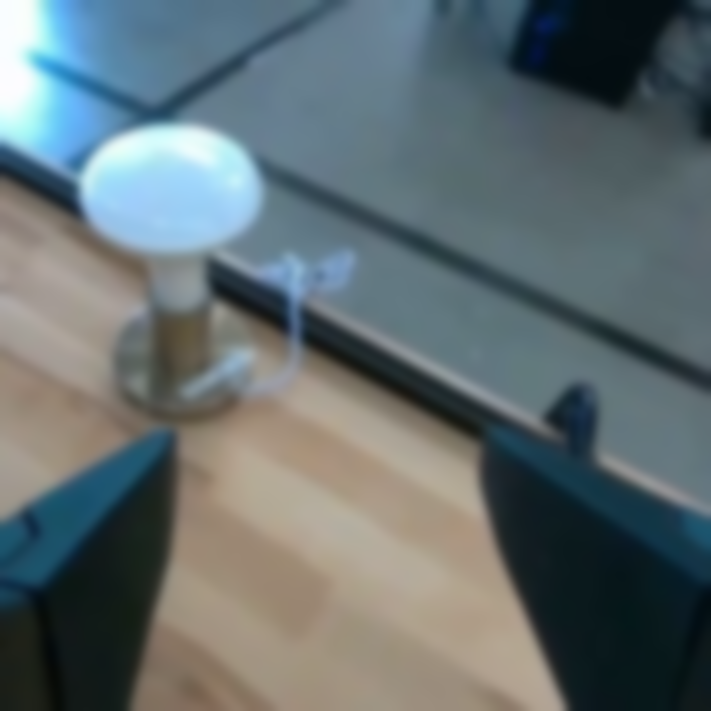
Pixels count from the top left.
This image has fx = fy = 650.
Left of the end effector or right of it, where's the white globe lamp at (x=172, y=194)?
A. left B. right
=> A. left
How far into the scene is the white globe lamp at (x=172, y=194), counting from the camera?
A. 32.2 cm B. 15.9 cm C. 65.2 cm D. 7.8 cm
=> A. 32.2 cm
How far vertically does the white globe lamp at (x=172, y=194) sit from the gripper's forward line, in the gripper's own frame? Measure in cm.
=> up by 1.5 cm
